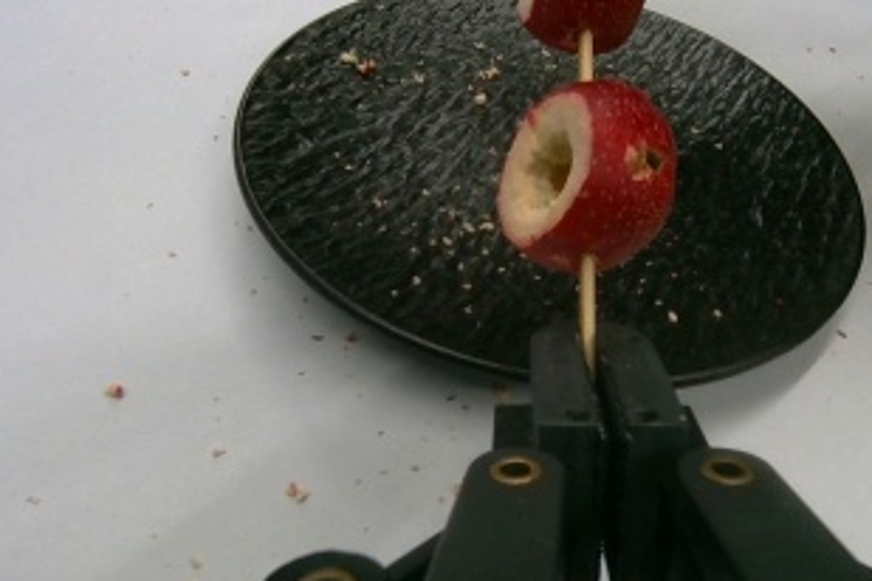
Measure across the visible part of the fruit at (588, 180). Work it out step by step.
Physical size: about 2.8 cm
Opposite edges: (570, 272), (608, 81)
Size in the image = sqrt((608 - 570)^2 + (272 - 81)^2) = 195 px
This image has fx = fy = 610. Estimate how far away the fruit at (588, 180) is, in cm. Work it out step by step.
Depth = focal length * physical size / size in the image = 610 * 2.8 / 195 = 8.8 cm
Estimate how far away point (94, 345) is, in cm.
16.0
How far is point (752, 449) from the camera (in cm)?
16.9
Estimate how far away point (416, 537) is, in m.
0.14
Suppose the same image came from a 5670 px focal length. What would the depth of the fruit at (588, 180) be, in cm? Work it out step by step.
Depth = focal length * physical size / size in the image = 5670 * 2.8 / 195 = 81.4 cm
